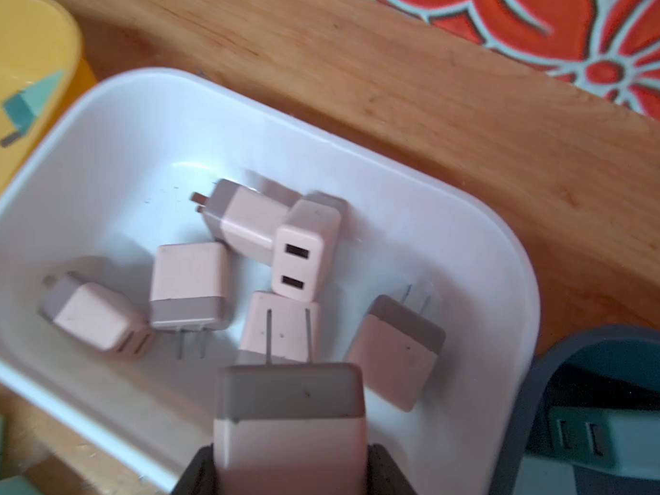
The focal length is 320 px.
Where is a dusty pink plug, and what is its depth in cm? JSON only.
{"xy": [289, 422], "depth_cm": 8.1}
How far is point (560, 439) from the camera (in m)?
0.168
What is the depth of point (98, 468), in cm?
18.3
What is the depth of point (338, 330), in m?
0.195
